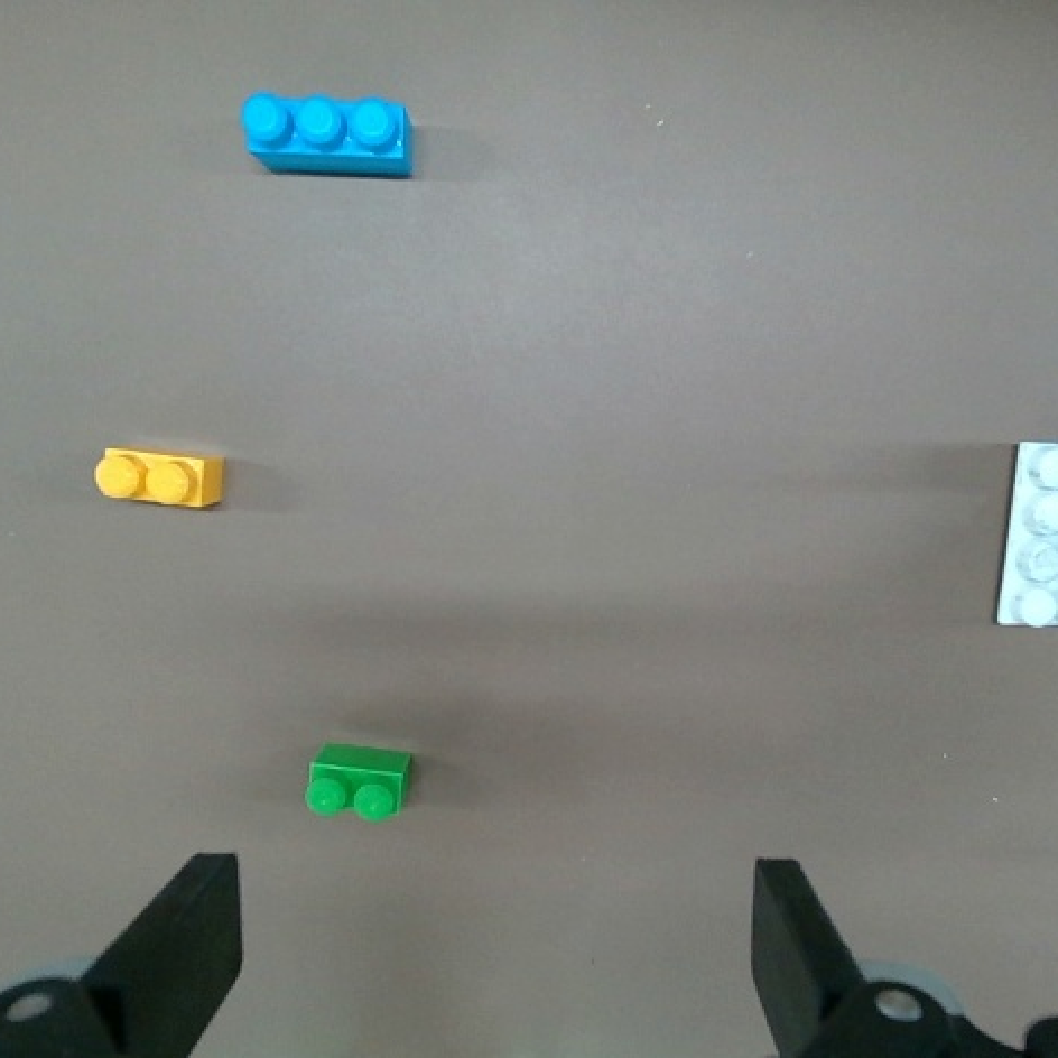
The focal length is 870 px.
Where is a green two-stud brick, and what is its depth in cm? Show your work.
Position in the image: (362, 781)
Opposite edges: (307, 776), (407, 789)
Size in the image = √((407 - 307)² + (789 - 776)²) = 101 px
Actual size ≈ 6.7 cm
Distance = focal length × actual size / size in the image = 870 × 6.7 / 101 = 57.7 cm
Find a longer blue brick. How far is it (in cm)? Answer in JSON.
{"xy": [328, 133], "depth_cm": 51.2}
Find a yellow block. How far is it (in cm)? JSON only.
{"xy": [160, 478], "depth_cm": 54.2}
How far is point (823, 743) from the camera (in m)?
0.633
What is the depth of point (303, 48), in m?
0.548
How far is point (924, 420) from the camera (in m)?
0.598
